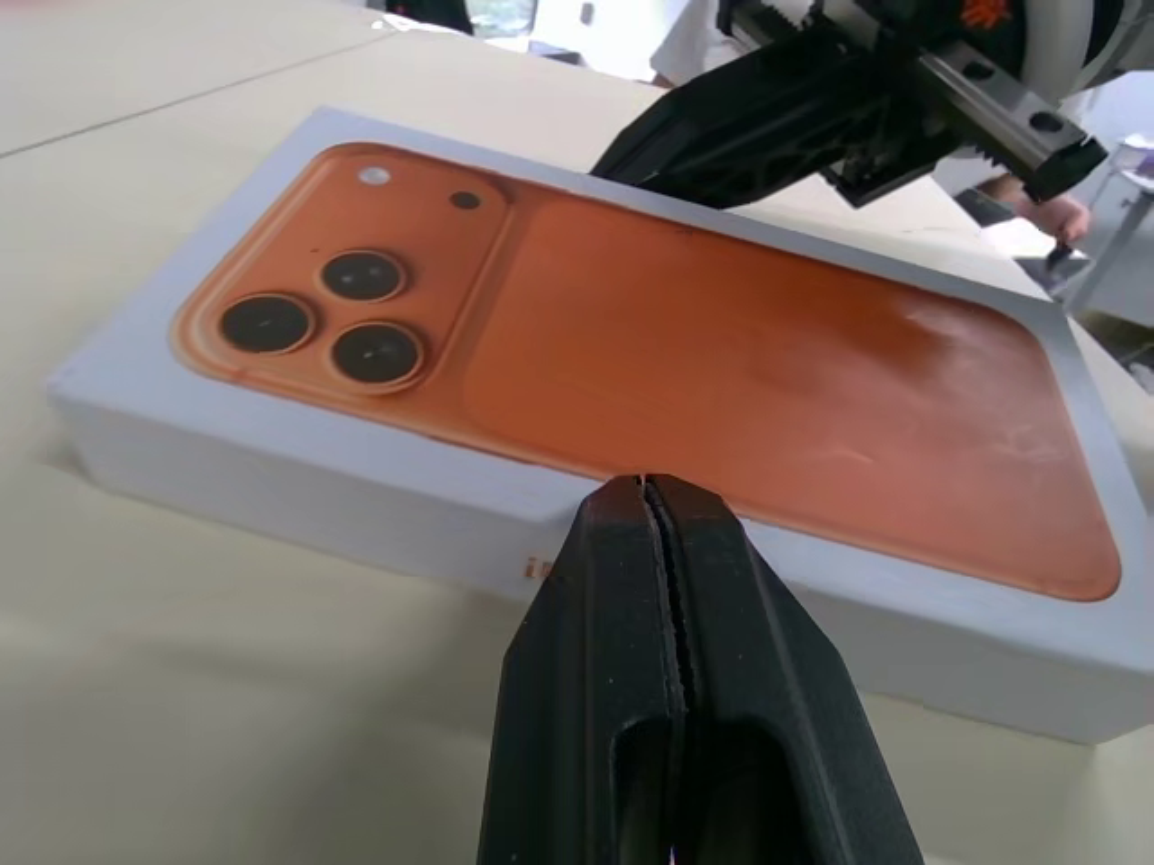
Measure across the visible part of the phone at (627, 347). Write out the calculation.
Actual size ≈ 15.4 cm
Opposite edges: (236, 247), (1083, 464)
Size in pixels = √((1083 − 236)² + (464 − 247)²) = 874 px
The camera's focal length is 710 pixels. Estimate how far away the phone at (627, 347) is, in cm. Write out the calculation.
Distance from the camera = focal length × actual size ÷ size in pixels = 710 × 15.4 ÷ 874 = 12.5 cm
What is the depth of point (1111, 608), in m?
0.104
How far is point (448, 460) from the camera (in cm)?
10.2
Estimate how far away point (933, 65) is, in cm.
14.3
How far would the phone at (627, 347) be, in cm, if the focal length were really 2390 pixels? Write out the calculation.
Distance from the camera = focal length × actual size ÷ size in pixels = 2390 × 15.4 ÷ 874 = 42.1 cm
